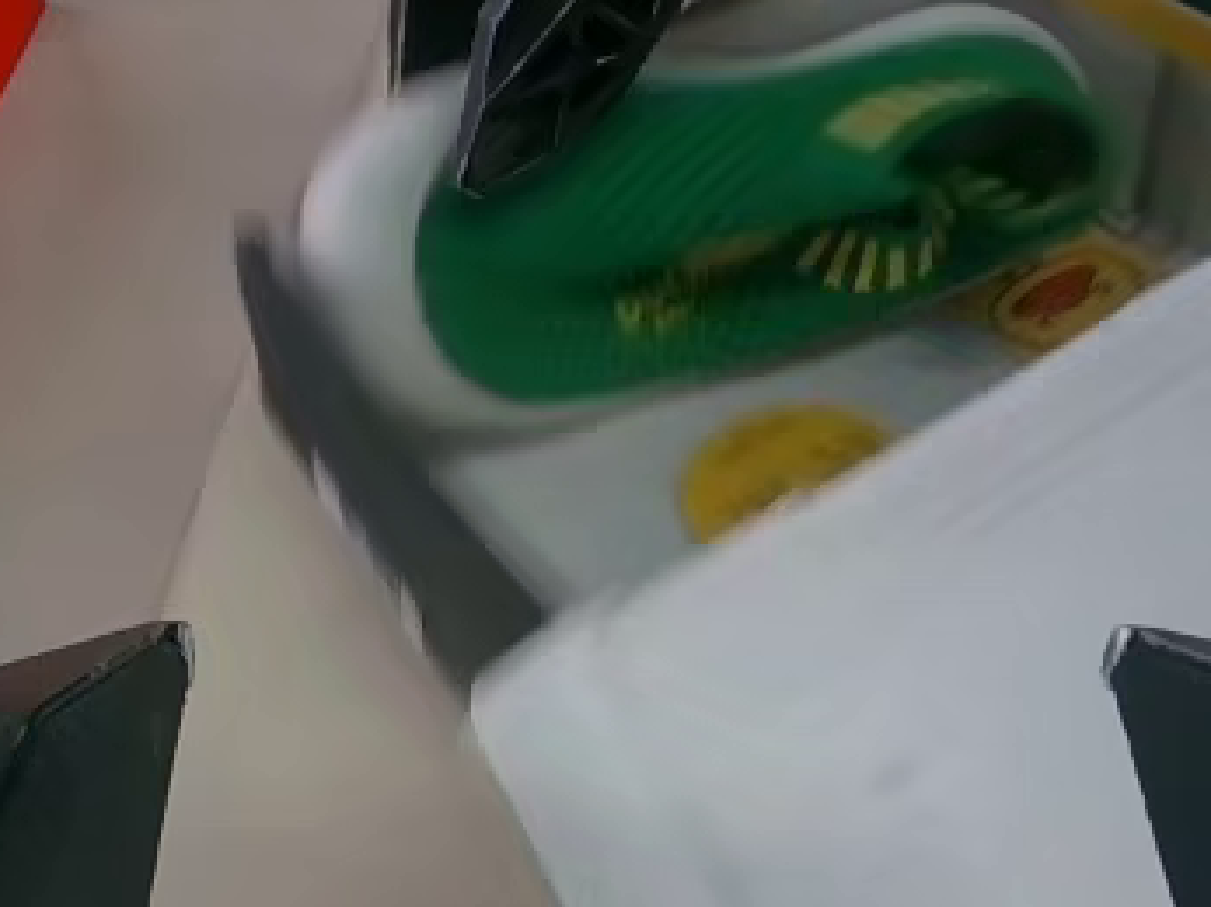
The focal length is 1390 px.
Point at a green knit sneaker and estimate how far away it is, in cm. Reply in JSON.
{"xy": [762, 207], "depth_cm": 23.0}
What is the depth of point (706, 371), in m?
0.249
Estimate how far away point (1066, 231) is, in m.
0.249
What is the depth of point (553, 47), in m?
0.202
